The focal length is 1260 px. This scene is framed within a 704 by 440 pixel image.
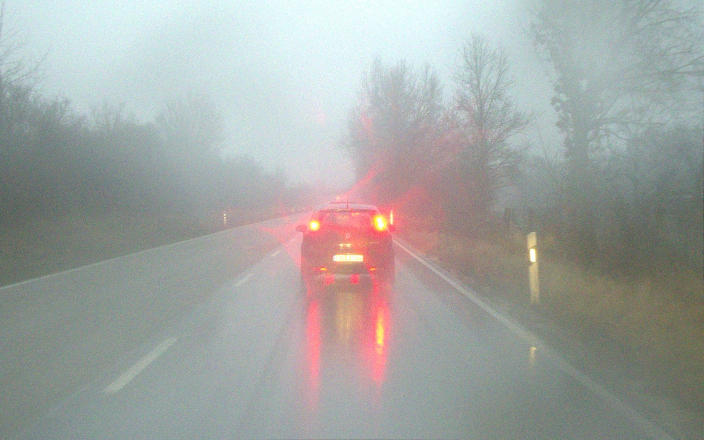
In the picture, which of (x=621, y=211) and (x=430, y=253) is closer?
(x=430, y=253)

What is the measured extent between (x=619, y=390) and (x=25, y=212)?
31009mm

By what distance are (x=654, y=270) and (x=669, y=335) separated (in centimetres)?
1301

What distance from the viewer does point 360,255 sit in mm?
21155

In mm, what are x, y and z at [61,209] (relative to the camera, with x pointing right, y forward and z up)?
(-9859, 42935, 213)

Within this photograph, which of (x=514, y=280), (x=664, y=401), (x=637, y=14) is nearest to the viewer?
(x=664, y=401)

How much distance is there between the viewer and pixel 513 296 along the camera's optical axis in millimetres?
18576

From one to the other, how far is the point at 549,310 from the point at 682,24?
11.3 metres

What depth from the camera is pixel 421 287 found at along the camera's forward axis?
69.4 ft

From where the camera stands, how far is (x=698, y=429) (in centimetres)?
894

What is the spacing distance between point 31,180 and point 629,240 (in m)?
21.1

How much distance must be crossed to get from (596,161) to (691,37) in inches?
136

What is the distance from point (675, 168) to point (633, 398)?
58.0ft

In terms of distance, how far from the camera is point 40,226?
39.4 meters

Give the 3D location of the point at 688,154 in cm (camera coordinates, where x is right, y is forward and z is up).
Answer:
(645, 2394, 115)

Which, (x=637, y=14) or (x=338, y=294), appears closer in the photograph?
(x=338, y=294)

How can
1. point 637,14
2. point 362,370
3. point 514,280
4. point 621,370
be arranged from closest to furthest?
point 621,370 → point 514,280 → point 362,370 → point 637,14

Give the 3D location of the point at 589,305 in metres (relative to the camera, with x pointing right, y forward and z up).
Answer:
(3.07, 16.11, -1.15)

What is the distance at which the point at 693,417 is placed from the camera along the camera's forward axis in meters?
9.20

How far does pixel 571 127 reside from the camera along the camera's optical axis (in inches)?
1126

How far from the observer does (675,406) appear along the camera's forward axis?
9.89 meters

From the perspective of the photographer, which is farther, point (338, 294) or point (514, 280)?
point (338, 294)

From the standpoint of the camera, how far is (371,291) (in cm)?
2115
